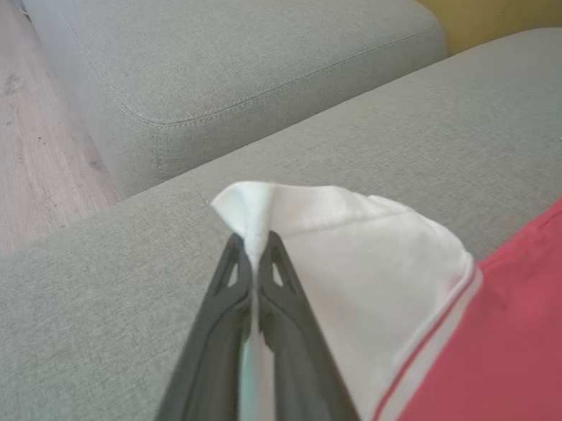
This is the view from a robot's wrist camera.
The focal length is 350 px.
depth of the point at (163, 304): 20.0 centimeters
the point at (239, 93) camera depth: 42.0 centimeters
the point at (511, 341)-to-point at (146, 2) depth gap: 35.2 centimeters
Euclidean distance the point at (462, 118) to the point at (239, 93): 24.1 centimeters
